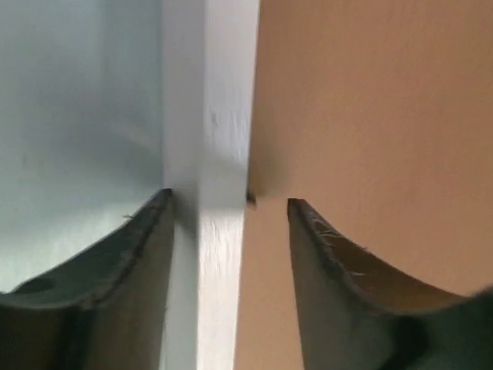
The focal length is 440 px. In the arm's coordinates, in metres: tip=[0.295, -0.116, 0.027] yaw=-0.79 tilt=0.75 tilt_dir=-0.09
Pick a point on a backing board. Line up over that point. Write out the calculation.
Backing board: at (438, 63)
Spot straight below the gripper: (236, 208)
Offset right in the image: about 0.099 m
Offset up in the image: about 0.037 m
Image right, in the arm's axes = (cos(yaw), sin(yaw)) = (cos(-0.79), sin(-0.79)) = (0.704, -0.710)
Image up, in the arm's axes = (-sin(yaw), cos(yaw)) = (0.710, 0.704)
Move = offset right * image right + offset up * image up = 0.099 * (0.704, -0.710) + 0.037 * (0.710, 0.704) = (0.096, -0.044) m
Goal = tip + move = (0.295, -0.116) + (0.096, -0.044) = (0.391, -0.160) m
Length of the move = sqrt(0.096^2 + (-0.044)^2) = 0.106 m
Already lined up (within 0.02 m)? 0.106 >= 0.02, so no
